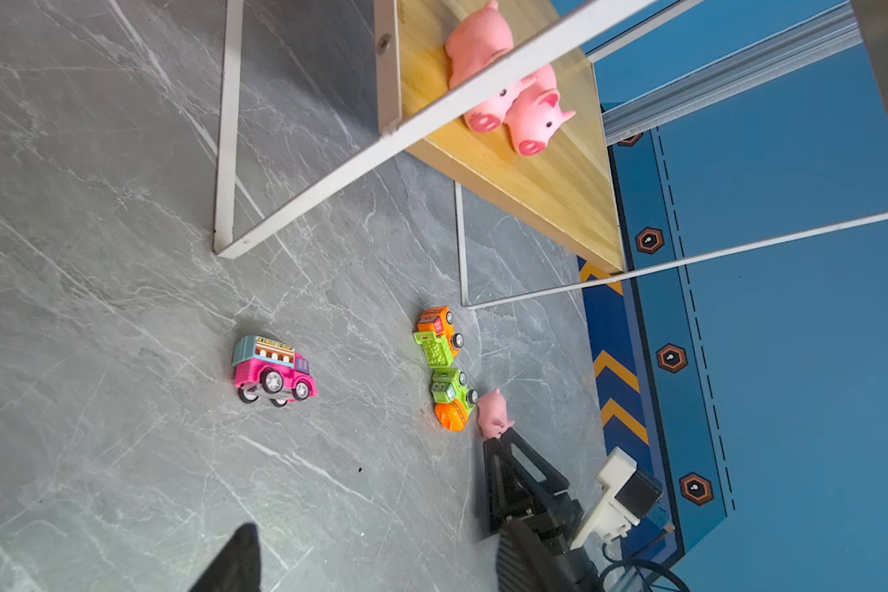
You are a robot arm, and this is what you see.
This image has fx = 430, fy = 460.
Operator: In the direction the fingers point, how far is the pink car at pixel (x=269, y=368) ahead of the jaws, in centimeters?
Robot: 15.1 cm
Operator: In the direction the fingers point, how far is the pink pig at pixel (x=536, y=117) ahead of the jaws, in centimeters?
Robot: 17.4 cm
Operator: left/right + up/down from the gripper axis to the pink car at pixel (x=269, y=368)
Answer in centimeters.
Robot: 6.6 cm left, then 6.0 cm down
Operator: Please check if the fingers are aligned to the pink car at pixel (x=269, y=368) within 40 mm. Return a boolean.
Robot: False
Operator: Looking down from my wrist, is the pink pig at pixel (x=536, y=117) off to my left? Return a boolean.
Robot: False
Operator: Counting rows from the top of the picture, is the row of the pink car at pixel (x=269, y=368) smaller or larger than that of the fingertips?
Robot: Smaller
